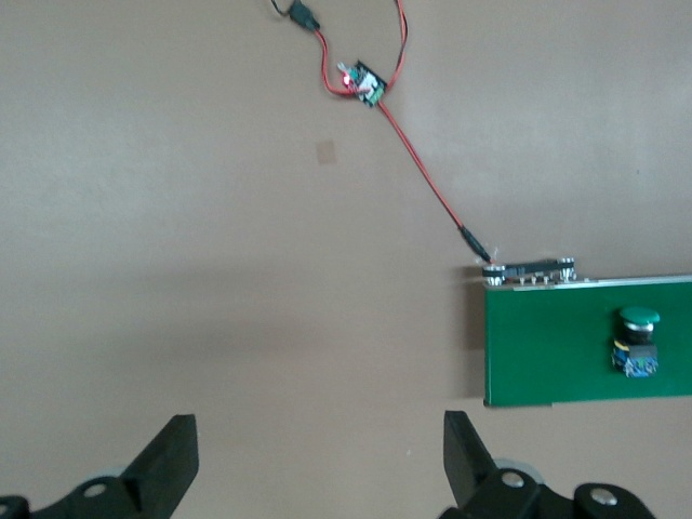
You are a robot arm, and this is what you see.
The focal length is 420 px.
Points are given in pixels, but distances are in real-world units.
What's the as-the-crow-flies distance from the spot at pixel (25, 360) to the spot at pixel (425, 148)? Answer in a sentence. The estimated distance from the spot at pixel (425, 148) to the spot at pixel (25, 360) is 24.7 in.
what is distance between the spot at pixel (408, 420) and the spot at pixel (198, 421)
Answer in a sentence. Measured point to point, the spot at pixel (408, 420) and the spot at pixel (198, 421) are 11.9 in apart.
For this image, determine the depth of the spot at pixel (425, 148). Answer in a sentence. The depth at the spot at pixel (425, 148) is 21.1 in.
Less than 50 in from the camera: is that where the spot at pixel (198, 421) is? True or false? true
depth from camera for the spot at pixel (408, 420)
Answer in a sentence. In this image, the depth of the spot at pixel (408, 420) is roughly 23.5 in.
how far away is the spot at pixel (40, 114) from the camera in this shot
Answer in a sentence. The depth of the spot at pixel (40, 114) is 21.0 in.
